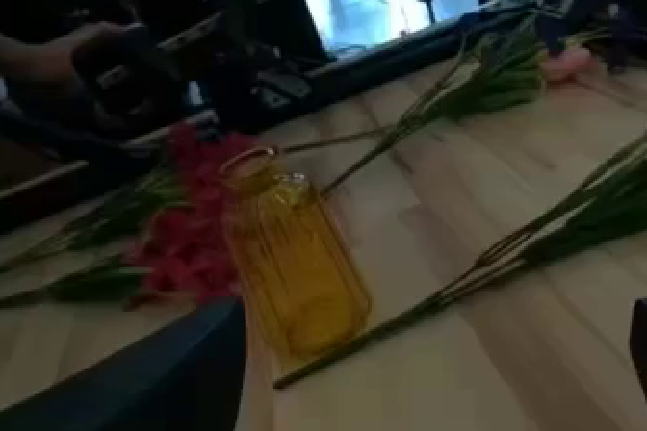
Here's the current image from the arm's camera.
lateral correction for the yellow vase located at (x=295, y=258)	left
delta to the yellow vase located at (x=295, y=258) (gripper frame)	left: 0.058 m, then down: 0.080 m, then forward: 0.201 m
